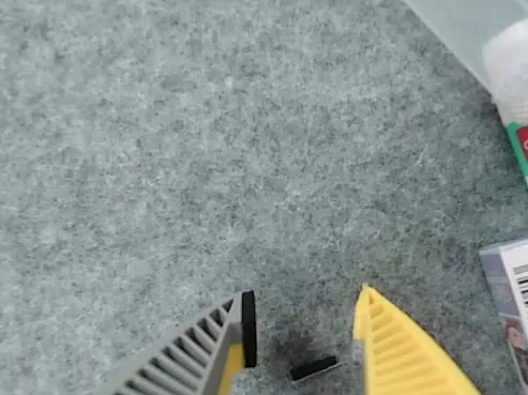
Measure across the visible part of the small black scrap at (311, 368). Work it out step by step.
Actual size: about 1.3 cm
Opposite edges: (291, 376), (337, 359)
Apparent size = sqrt((337 - 291)^2 + (376 - 359)^2) = 49 px
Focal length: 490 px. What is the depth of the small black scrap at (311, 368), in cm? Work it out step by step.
Depth = focal length * actual size / apparent size = 490 * 1.3 / 49 = 13.0 cm
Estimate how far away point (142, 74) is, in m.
0.14
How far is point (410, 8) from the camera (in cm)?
13.9
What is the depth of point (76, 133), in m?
0.14
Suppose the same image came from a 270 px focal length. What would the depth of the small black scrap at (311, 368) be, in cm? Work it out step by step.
Depth = focal length * actual size / apparent size = 270 * 1.3 / 49 = 7.2 cm
